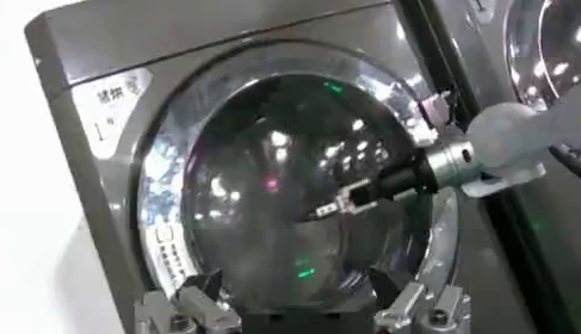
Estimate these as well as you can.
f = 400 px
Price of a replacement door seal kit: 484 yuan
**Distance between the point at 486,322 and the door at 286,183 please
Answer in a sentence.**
The door at 286,183 lies at a distance from the point at 486,322 of about 16.9 inches.

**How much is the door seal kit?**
484 yuan

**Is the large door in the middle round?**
Yes, it's round.

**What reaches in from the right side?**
A robot arm with a gripper

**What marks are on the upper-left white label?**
Dark characters and a number 1

